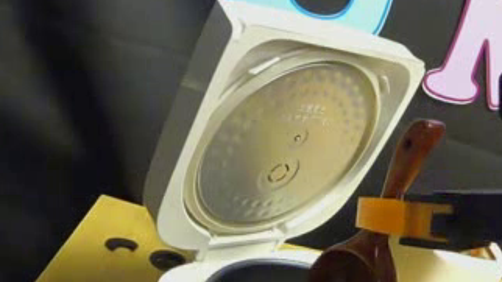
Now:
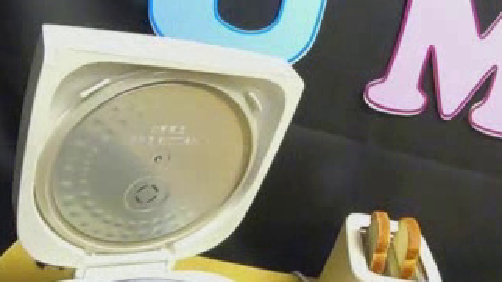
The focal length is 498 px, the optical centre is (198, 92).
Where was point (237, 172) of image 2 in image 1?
[353, 154]
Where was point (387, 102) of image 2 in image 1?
[443, 90]
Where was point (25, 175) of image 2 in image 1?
[185, 152]
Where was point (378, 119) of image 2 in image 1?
[433, 106]
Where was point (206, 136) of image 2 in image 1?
[339, 117]
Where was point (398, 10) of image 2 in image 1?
[459, 4]
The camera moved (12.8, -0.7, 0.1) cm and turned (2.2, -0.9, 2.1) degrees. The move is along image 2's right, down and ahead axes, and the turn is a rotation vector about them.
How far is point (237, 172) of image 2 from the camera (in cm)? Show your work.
Same point in image 1: (353, 154)
Lens distortion: too large to triangulate
Depth by eye ~ 47.3 cm
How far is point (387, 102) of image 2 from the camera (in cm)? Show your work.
Same point in image 1: (443, 90)
Lens distortion: too large to triangulate
Depth by eye ~ 80.0 cm
